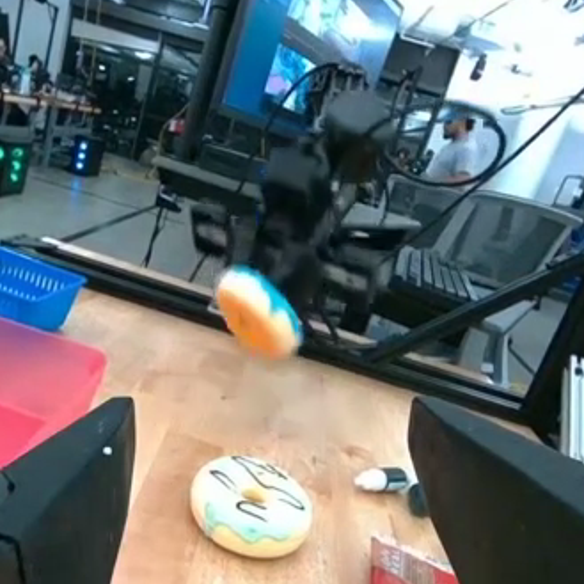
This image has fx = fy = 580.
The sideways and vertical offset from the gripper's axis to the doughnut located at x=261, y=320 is 2.4 cm right and 10.4 cm down.
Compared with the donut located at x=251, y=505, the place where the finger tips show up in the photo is higher.
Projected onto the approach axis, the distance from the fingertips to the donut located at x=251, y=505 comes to 20.9 cm.
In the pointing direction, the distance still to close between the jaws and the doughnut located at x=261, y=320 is 33.9 cm.
